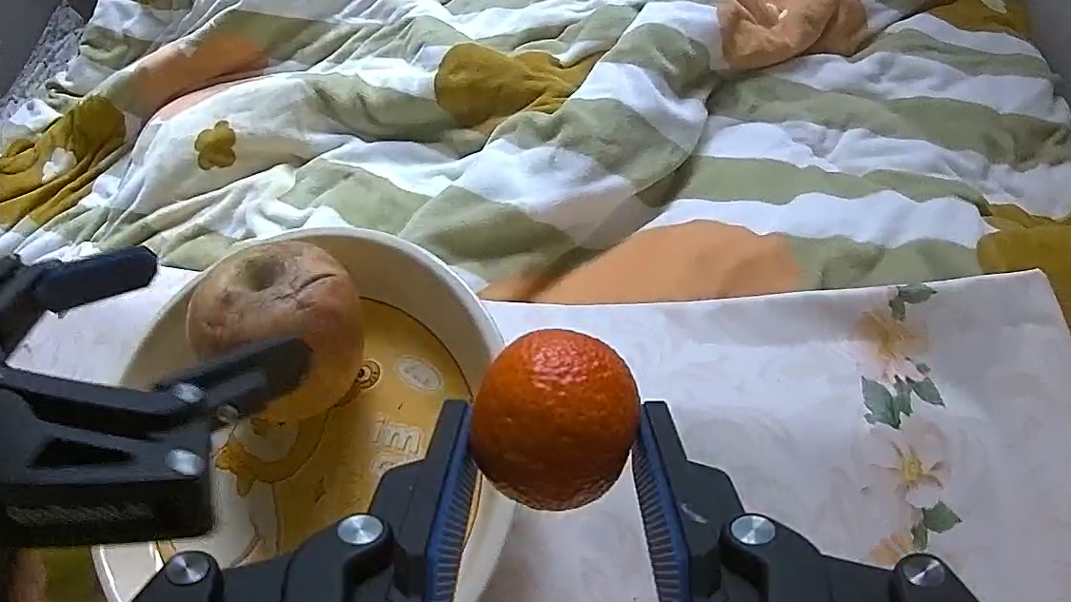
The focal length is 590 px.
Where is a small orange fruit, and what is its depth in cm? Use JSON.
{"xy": [557, 401], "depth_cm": 10.4}
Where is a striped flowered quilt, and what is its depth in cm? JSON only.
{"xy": [588, 101], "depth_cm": 50.1}
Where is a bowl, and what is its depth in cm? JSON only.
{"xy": [282, 483], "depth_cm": 20.9}
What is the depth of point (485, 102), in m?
0.585
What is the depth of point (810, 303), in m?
0.236
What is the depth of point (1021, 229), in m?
0.368
